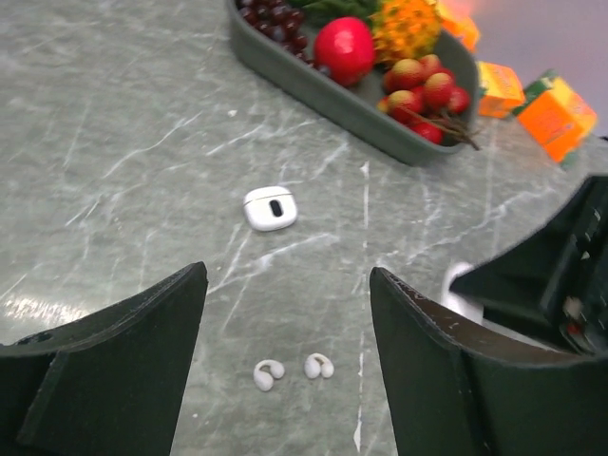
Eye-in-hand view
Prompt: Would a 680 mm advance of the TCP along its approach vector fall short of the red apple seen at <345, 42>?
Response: No

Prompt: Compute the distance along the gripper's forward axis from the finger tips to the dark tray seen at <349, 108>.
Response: Roughly 31 cm

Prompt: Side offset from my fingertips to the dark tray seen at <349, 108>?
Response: 6 cm right

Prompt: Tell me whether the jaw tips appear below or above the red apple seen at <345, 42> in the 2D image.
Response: Below

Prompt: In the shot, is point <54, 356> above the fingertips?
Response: No

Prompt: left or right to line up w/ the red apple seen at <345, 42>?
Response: Right

